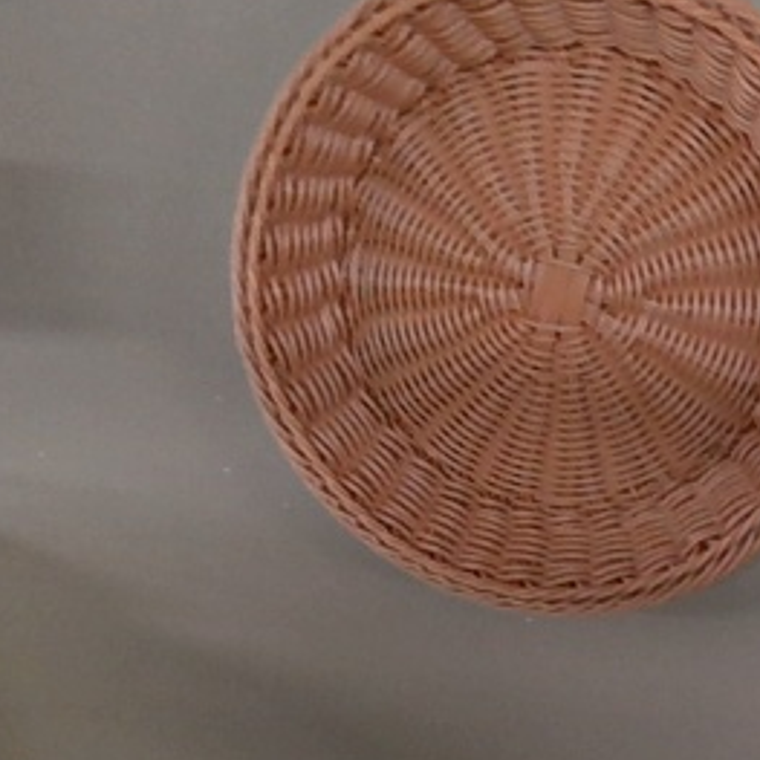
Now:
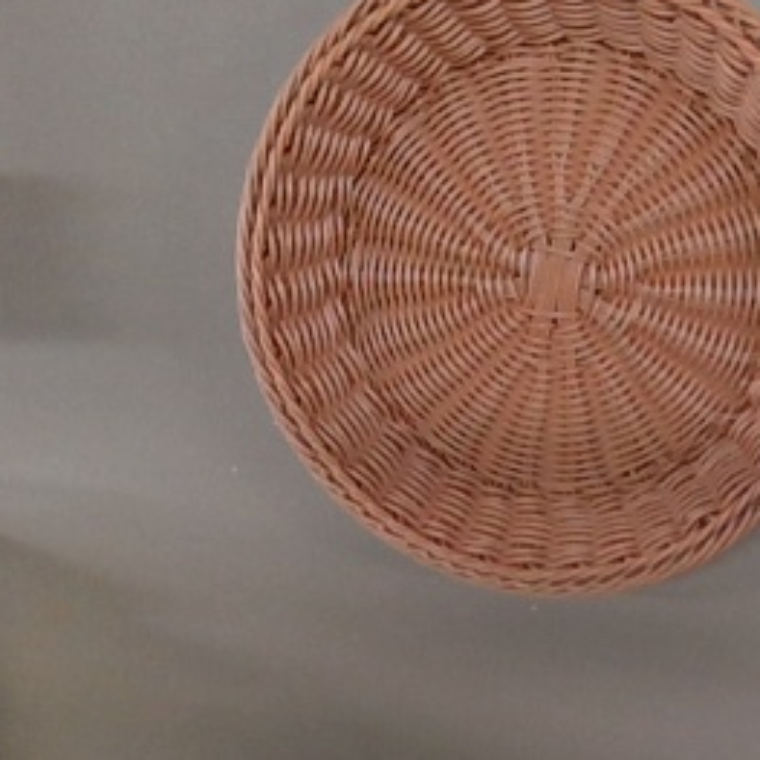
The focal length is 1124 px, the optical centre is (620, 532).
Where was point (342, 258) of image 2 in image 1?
[341, 261]
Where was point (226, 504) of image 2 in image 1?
[217, 505]
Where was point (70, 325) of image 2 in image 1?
[60, 317]
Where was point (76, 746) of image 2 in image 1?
[60, 742]
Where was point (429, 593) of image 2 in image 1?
[421, 602]
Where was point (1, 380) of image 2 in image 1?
out of view
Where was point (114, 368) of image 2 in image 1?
[104, 363]
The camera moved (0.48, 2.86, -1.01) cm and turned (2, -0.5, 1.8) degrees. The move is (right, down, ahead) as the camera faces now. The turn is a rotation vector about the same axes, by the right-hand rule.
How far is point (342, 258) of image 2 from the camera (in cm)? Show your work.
In image 1: (341, 261)
Lens distortion: small
With the camera's turn undone = (341, 261) rotated by (-2, 0.5, -1.8) degrees = (346, 311)
Disparity in y = 311 − 258 = 53 px
Pixels from centre = 311 − 532 = -221 px
Depth = (focal length × move down − pixels from centre × move ahead) ÷ disparity = (1124 × 2.86 − (-221) × (-1.01)) ÷ 53 = (3214.64 − 223.21) ÷ 53 = 2991.43 ÷ 53 = 56.4 cm
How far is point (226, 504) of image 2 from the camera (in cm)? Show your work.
In image 1: (217, 505)
Lens distortion: small
With the camera's turn undone = (217, 505) rotated by (-2, 0.5, -1.8) degrees = (228, 557)
Disparity in y = 557 − 504 = 53 px
Pixels from centre = 557 − 532 = 25 px
Depth = (focal length × move down − pixels from centre × move ahead) ÷ disparity = (1124 × 2.86 − 25 × (-1.01)) ÷ 53 = (3214.64 − (-25.25)) ÷ 53 = 3239.89 ÷ 53 = 61.1 cm
